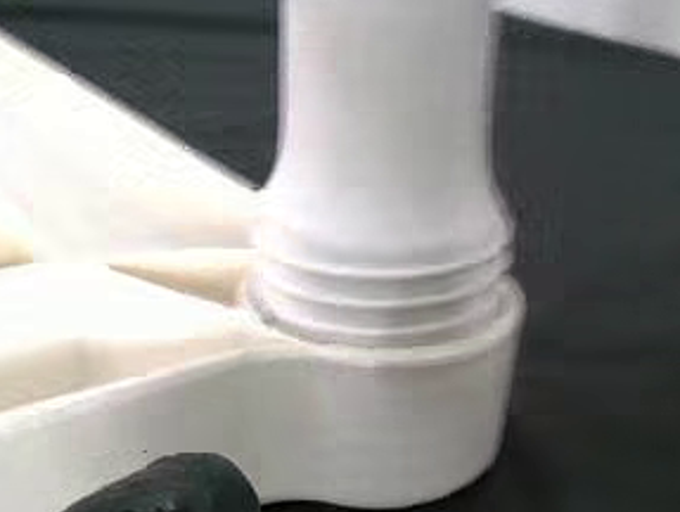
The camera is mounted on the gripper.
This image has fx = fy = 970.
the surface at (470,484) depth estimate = 20 centimeters
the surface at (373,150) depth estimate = 18 centimeters
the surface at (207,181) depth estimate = 25 centimeters
